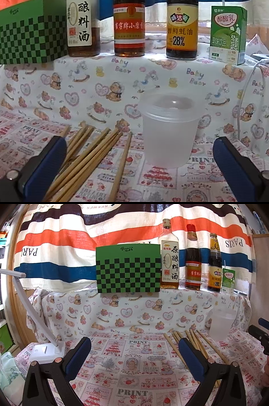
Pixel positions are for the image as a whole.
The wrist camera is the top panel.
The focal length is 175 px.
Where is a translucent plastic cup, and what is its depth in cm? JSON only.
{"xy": [169, 131], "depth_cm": 21.5}
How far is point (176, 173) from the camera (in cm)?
22.9
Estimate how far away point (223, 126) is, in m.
0.309
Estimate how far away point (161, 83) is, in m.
0.303
